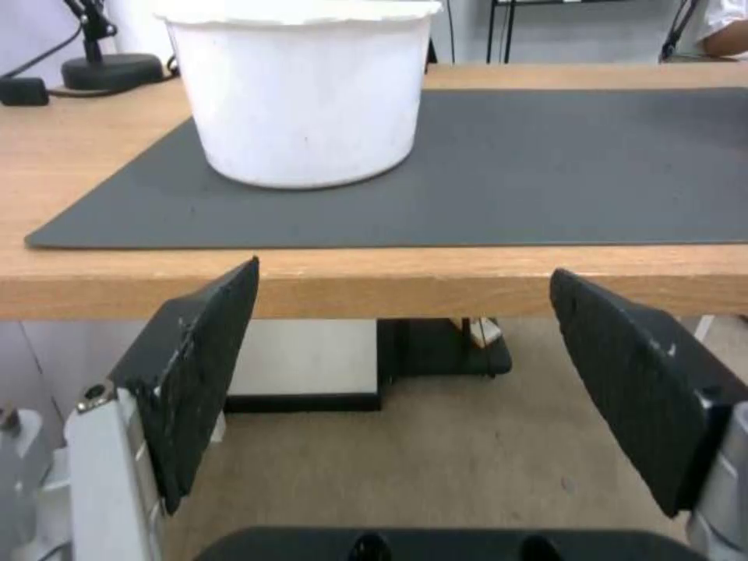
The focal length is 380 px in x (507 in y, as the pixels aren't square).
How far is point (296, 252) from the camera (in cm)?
23.8
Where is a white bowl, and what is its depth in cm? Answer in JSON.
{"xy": [300, 89], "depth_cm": 25.9}
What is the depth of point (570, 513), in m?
0.952
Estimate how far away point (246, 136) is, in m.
0.278
